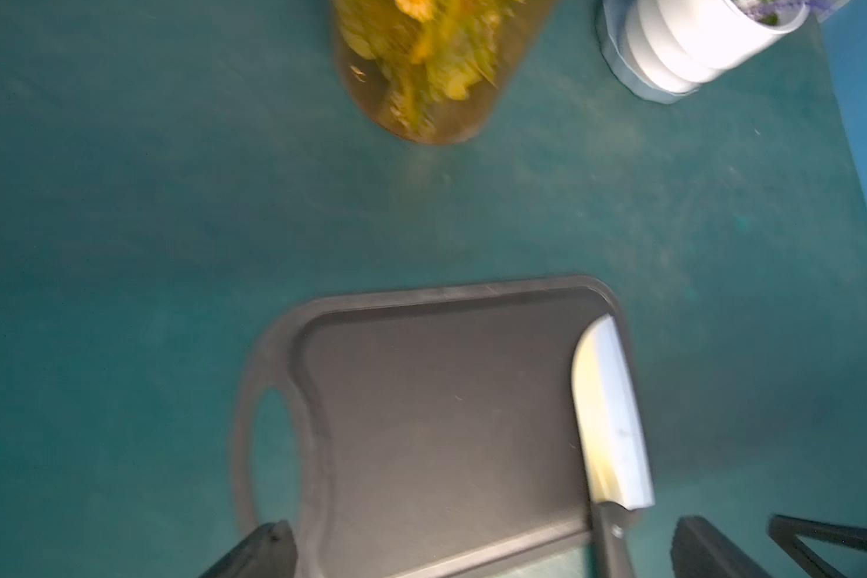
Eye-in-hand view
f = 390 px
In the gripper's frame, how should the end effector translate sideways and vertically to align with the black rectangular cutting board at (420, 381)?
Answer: 4.9 cm left, then 9.8 cm down.
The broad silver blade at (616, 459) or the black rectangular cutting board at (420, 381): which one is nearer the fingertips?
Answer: The black rectangular cutting board.
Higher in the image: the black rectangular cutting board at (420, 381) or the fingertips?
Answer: The black rectangular cutting board at (420, 381).
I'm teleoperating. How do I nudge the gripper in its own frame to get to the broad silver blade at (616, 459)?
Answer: 11.0 cm right, then 17.6 cm down, then 17.7 cm forward.
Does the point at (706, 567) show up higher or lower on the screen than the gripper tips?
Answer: Lower.
